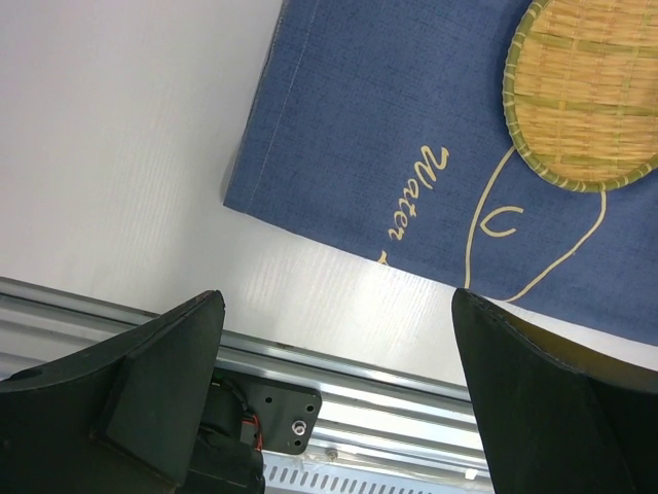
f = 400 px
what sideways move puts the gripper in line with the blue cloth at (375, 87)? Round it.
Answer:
Right: 3 cm.
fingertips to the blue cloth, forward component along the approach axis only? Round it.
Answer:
21 cm.
